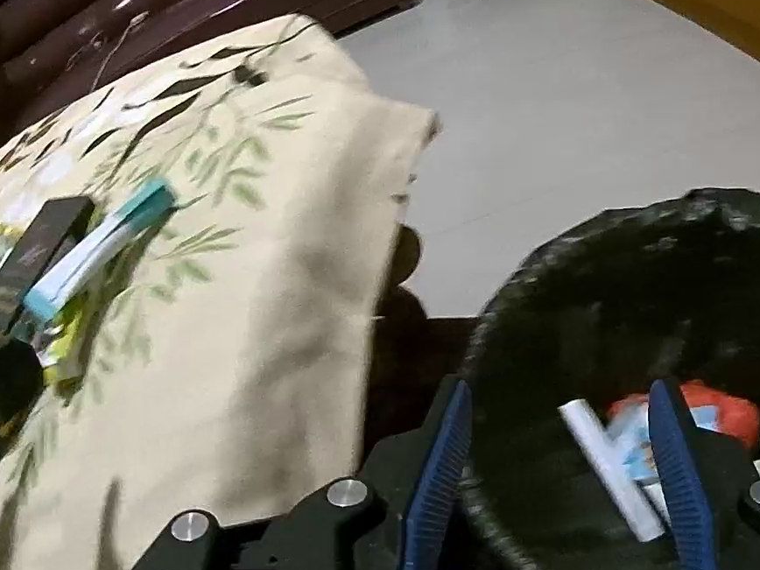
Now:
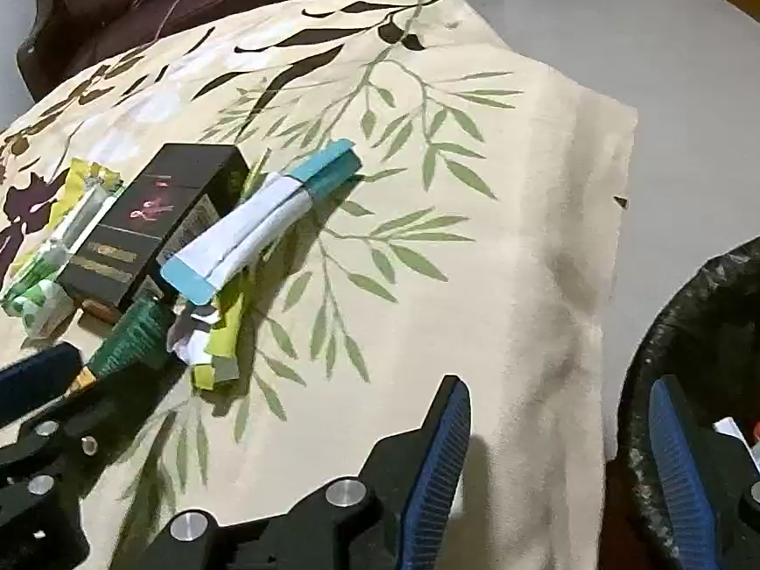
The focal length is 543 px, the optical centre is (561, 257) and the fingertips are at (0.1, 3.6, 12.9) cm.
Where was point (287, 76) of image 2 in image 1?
[149, 127]
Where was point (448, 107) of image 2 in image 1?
[251, 136]
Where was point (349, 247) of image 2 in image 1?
[158, 265]
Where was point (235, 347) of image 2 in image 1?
[79, 352]
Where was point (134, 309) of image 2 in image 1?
[11, 331]
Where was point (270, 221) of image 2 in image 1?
[99, 251]
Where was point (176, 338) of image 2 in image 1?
[38, 349]
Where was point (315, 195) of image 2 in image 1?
[135, 226]
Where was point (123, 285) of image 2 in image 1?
[9, 315]
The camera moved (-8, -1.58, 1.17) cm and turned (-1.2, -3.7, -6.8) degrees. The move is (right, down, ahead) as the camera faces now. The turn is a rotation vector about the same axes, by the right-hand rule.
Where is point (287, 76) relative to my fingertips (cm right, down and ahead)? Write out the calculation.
In image 1: (149, 127)
Lens distortion: too large to triangulate
Depth: about 27.1 cm
Right of the camera: about -15.8 cm
Down from the camera: about -10.4 cm
Offset = (right, down, depth) - fingertips = (-15.8, -10.4, 27.1) - (0.1, 3.6, 12.9) = (-15.9, -14.0, 14.2) cm
Between the fingers? no
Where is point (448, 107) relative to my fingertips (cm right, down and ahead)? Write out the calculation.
In image 1: (251, 136)
Lens distortion: too large to triangulate
Depth: about 22.9 cm
Right of the camera: about -5.0 cm
Down from the camera: about -6.6 cm
Offset = (right, down, depth) - fingertips = (-5.0, -6.6, 22.9) - (0.1, 3.6, 12.9) = (-5.1, -10.2, 10.0) cm
Between the fingers? no
